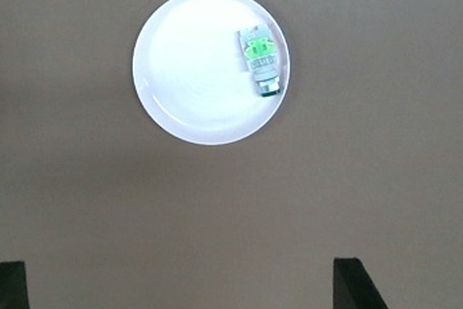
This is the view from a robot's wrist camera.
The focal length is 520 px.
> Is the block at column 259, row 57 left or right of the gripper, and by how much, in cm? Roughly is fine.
Right 7 cm
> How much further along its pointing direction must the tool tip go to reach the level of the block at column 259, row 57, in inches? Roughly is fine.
About 17 in
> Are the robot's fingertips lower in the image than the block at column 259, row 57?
Yes
